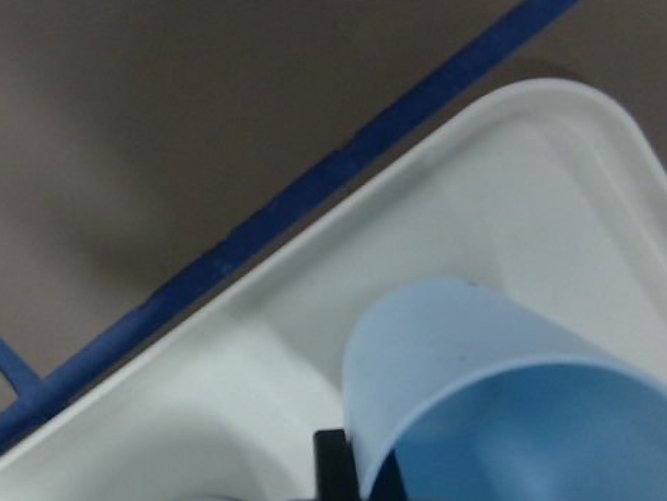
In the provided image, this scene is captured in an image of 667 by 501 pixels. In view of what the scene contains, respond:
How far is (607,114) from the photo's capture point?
0.649ft

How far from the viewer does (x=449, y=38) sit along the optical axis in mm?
188

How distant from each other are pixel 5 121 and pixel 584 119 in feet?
0.546

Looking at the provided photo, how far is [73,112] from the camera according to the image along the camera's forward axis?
0.182m

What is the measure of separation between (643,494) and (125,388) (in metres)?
0.143

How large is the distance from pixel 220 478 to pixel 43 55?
14.0 cm

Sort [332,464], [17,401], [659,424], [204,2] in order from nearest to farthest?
[332,464], [659,424], [204,2], [17,401]

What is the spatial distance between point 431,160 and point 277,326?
68mm

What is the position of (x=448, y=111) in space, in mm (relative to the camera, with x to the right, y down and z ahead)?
(33, -40, 193)

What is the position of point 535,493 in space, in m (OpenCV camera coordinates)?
(0.052, 0.063, 0.177)

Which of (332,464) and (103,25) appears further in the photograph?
(103,25)

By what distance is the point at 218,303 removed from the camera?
0.656 feet

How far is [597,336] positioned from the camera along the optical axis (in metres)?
0.218

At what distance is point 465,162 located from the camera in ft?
0.648

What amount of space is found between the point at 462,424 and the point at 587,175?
8.3cm

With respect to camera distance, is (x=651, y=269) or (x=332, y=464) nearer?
(x=332, y=464)

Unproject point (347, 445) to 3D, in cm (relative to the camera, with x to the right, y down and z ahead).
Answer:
(0.3, 4.2, 14.3)

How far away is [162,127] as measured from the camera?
186mm

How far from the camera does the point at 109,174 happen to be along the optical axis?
0.188m

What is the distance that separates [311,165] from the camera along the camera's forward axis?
19.4cm

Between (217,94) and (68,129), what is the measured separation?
1.70 inches

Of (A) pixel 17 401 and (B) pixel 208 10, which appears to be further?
(A) pixel 17 401

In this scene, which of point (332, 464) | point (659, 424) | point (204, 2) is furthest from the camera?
point (204, 2)
